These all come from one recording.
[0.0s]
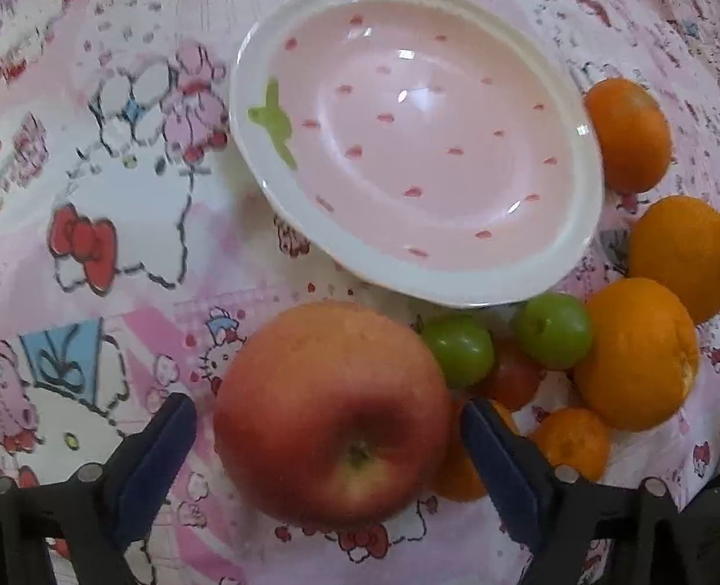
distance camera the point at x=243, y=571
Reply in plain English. From where the picture was taken, the point at x=243, y=571 is about 11.6 cm away.
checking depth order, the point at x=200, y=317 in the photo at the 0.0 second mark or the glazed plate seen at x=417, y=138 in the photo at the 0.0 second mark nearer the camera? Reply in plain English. From the camera's viewpoint, the closer of the point at x=200, y=317 in the photo at the 0.0 second mark and the glazed plate seen at x=417, y=138 in the photo at the 0.0 second mark is the point at x=200, y=317 in the photo at the 0.0 second mark.
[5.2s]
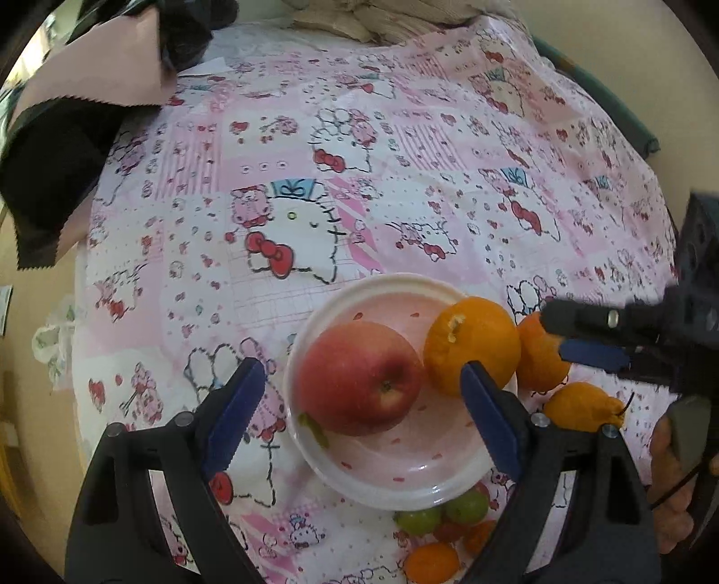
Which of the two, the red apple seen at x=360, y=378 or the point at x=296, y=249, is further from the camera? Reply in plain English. When the red apple seen at x=360, y=378 and the point at x=296, y=249 are compared by camera distance, the farther is the point at x=296, y=249.
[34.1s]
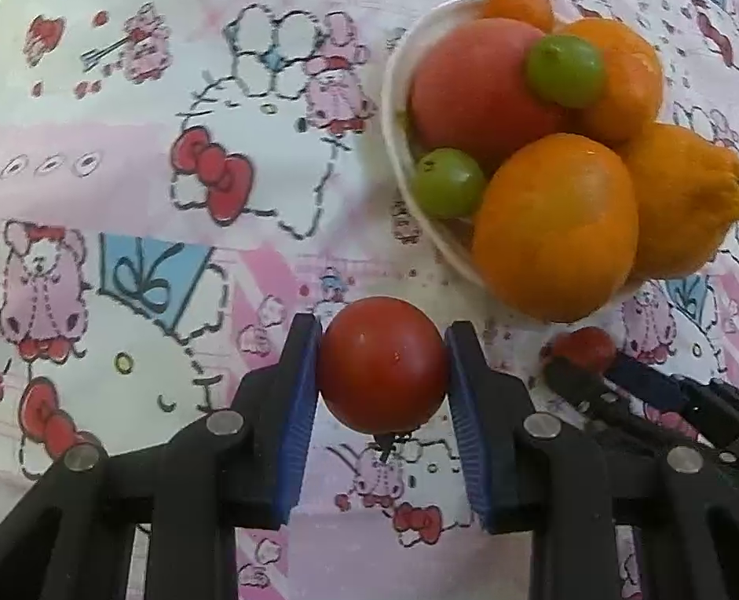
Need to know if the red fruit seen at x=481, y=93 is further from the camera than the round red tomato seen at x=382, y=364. Yes
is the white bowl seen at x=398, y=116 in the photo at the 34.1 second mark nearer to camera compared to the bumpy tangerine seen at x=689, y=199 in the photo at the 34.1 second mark No
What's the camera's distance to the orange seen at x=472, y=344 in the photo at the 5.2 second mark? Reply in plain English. The distance from the camera to the orange seen at x=472, y=344 in the photo at the 5.2 second mark is 18.3 cm.
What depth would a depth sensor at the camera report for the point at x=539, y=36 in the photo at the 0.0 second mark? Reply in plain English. Along the camera's viewing axis, the point at x=539, y=36 in the photo at the 0.0 second mark is 18.8 cm out.
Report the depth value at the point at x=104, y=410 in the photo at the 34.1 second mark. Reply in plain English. The estimated depth of the point at x=104, y=410 in the photo at the 34.1 second mark from the camera is 18.6 cm.
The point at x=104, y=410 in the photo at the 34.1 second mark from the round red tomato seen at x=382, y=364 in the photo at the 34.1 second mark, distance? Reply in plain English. The actual distance between the point at x=104, y=410 in the photo at the 34.1 second mark and the round red tomato seen at x=382, y=364 in the photo at the 34.1 second mark is close to 14.4 cm.
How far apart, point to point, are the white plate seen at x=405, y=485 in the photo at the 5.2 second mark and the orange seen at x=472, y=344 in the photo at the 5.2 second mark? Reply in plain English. The straight-line distance between the white plate seen at x=405, y=485 in the photo at the 5.2 second mark and the orange seen at x=472, y=344 in the photo at the 5.2 second mark is 12.4 cm.
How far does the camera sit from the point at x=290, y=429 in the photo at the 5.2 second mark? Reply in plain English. The camera sees the point at x=290, y=429 in the photo at the 5.2 second mark at a depth of 17.3 cm.
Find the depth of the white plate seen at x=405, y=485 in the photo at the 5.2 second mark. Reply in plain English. From the lens, the white plate seen at x=405, y=485 in the photo at the 5.2 second mark is about 17.4 cm away.
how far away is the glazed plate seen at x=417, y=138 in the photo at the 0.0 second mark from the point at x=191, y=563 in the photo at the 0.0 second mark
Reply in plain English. The glazed plate seen at x=417, y=138 in the photo at the 0.0 second mark lies at a distance from the point at x=191, y=563 in the photo at the 0.0 second mark of about 22.6 cm.
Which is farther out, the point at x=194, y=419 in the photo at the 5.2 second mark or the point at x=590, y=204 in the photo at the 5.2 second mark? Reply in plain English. Between the point at x=194, y=419 in the photo at the 5.2 second mark and the point at x=590, y=204 in the photo at the 5.2 second mark, the object deeper in the scene is the point at x=590, y=204 in the photo at the 5.2 second mark.
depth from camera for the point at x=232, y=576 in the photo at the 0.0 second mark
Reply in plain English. Seen from the camera, the point at x=232, y=576 in the photo at the 0.0 second mark lies at a depth of 11.4 cm.
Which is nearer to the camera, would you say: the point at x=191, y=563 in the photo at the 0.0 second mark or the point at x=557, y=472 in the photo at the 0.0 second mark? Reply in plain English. Between the point at x=191, y=563 in the photo at the 0.0 second mark and the point at x=557, y=472 in the photo at the 0.0 second mark, the lens is nearest to the point at x=557, y=472 in the photo at the 0.0 second mark.
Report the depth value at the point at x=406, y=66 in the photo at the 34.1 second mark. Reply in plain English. The point at x=406, y=66 in the photo at the 34.1 second mark is at a depth of 22.8 cm.
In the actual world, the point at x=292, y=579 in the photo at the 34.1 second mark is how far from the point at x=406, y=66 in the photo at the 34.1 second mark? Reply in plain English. The distance of the point at x=292, y=579 in the photo at the 34.1 second mark from the point at x=406, y=66 in the photo at the 34.1 second mark is about 25.7 cm.
